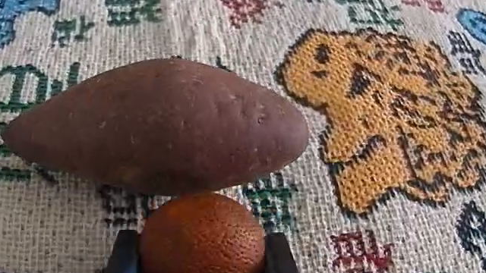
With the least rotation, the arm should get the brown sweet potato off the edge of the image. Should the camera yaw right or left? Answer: Right.
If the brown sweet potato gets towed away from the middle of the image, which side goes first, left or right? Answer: Left.
